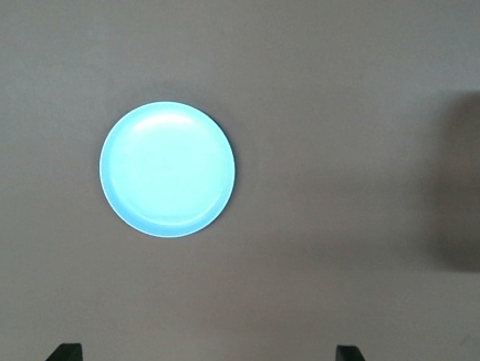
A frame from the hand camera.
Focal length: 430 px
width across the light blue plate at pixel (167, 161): 0.185 m.
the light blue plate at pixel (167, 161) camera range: 0.599 m.
